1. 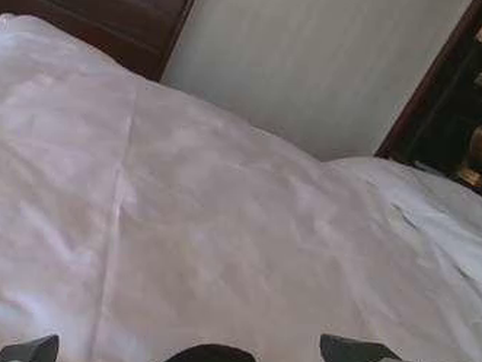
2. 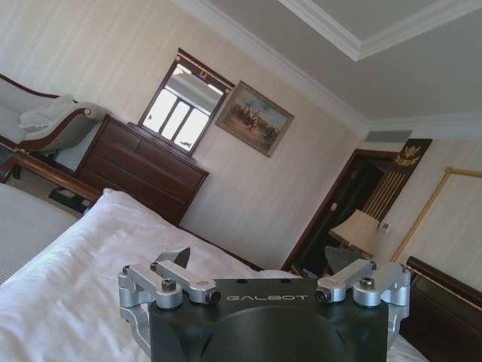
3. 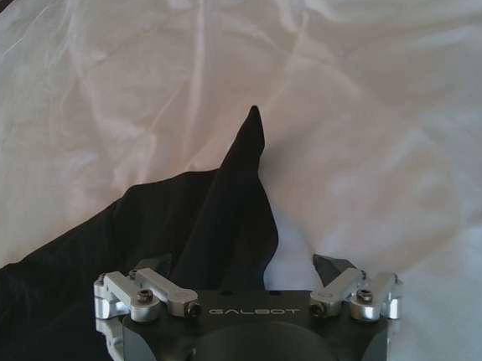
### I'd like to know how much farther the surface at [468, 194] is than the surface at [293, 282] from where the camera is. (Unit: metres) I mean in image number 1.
1.08

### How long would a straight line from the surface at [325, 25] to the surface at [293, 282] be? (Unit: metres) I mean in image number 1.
2.96

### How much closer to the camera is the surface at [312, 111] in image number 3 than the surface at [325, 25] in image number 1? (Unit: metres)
3.26

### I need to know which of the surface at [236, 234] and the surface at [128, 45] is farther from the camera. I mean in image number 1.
surface at [128, 45]

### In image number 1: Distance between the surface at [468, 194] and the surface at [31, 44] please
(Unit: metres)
1.37

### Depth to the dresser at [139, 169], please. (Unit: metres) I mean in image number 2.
2.95

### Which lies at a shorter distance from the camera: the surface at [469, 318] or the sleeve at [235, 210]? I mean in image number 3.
surface at [469, 318]

